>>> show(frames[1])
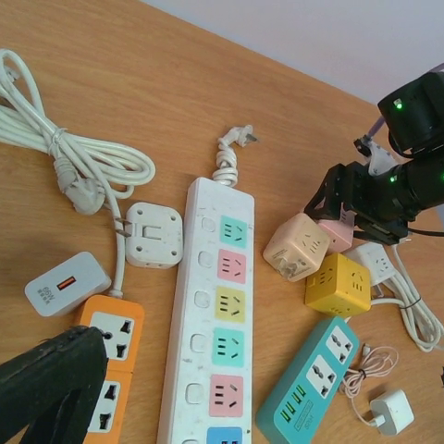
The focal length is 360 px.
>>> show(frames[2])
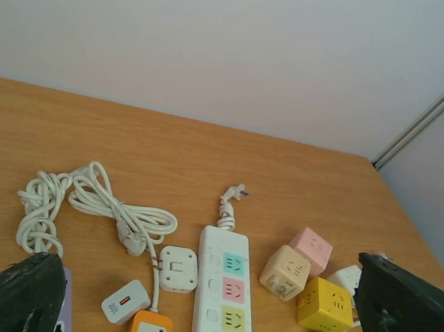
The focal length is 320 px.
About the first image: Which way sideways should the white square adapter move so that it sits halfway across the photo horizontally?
Right.
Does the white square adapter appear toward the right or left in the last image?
Left.
